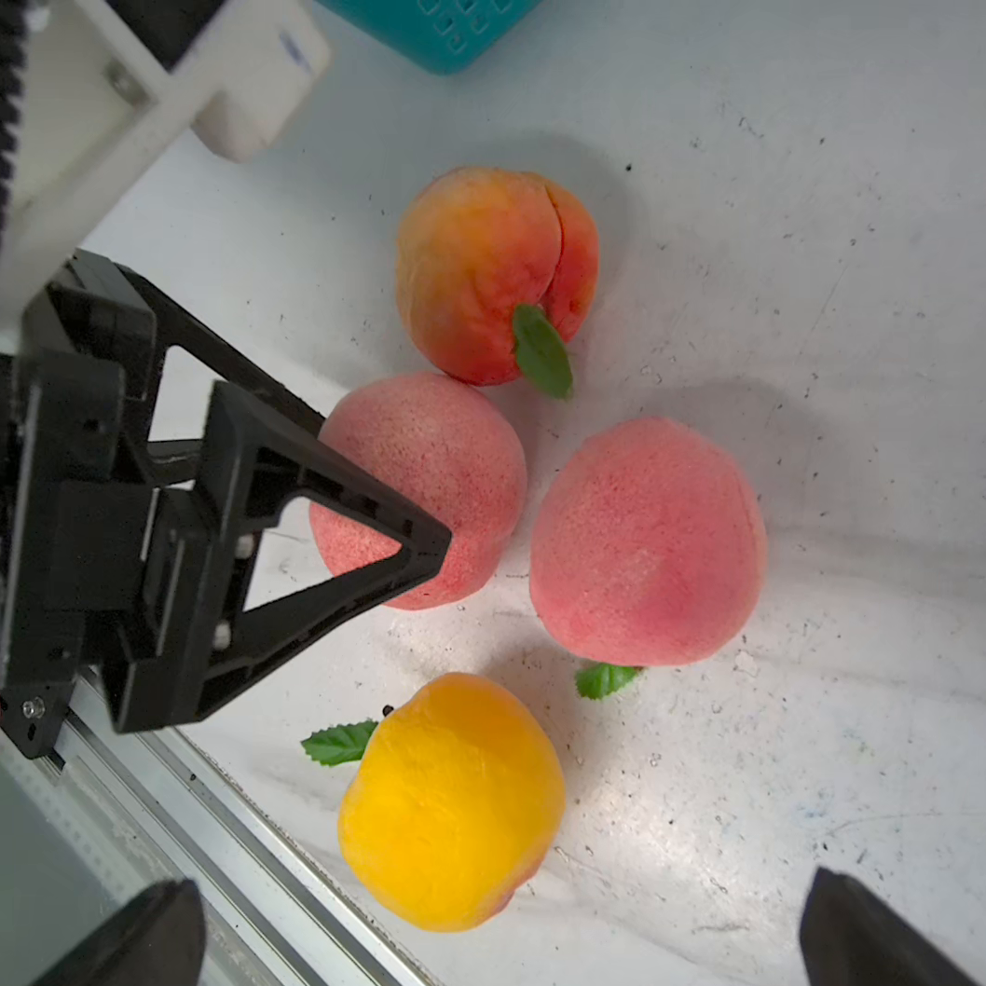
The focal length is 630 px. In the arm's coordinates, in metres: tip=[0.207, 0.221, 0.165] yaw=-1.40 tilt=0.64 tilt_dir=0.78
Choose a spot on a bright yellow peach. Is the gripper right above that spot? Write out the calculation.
Bright yellow peach: at (449, 814)
Where the gripper would land: (659, 727)
Offset right in the picture ≈ -0.053 m
Offset up in the picture ≈ -0.017 m
Picture right, in the arm's axes = (cos(yaw), sin(yaw)) = (cos(-1.40), sin(-1.40)) = (0.170, -0.985)
Picture up, in the arm's axes = (-sin(yaw), cos(yaw)) = (0.985, 0.170)
Move = offset right * picture right + offset up * picture up = -0.053 * (0.170, -0.985) + (-0.017) * (0.985, 0.170) = (-0.026, 0.049) m
Target = tip + move = (0.207, 0.221) + (-0.026, 0.049) = (0.181, 0.270) m
Distance to move = sqrt((-0.026)^2 + 0.049^2) = 0.055 m
Lined up (within 0.02 m)? 0.055 >= 0.02, so no
